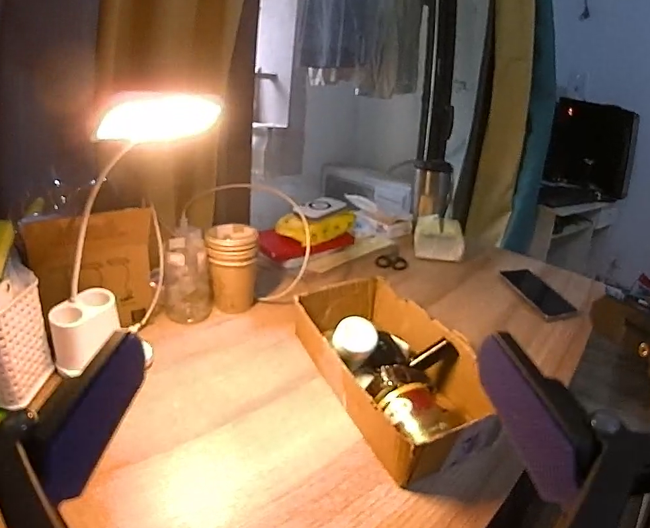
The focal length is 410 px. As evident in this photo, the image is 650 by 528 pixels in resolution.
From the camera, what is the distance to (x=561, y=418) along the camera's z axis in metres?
0.072

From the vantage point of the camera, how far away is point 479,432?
0.319 metres

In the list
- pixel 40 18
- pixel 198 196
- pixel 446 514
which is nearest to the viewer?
pixel 446 514

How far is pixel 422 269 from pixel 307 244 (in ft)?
0.738

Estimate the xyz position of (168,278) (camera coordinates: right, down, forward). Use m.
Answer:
(-0.202, 0.022, 0.499)

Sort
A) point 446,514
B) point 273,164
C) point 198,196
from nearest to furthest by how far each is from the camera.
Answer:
point 446,514
point 198,196
point 273,164

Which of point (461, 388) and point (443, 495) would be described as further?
point (461, 388)

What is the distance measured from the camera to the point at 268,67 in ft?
2.982

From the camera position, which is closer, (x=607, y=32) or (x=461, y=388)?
(x=461, y=388)

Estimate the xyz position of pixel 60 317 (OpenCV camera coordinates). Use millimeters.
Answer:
(-292, 67, 380)

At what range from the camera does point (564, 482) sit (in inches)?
2.61

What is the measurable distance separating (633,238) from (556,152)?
2.377ft

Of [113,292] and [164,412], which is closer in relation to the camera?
[164,412]

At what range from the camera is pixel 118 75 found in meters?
0.446

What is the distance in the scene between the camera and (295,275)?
0.688 m

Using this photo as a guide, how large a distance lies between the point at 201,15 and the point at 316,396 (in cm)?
56.0

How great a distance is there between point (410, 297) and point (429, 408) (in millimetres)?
327

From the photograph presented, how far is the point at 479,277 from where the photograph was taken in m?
0.712

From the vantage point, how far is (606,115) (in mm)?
1577

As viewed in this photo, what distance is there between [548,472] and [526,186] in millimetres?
1361

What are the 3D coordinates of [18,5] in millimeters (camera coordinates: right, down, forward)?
(-363, -296, 300)

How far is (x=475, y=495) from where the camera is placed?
30.1 cm

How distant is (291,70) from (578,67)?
1.831m
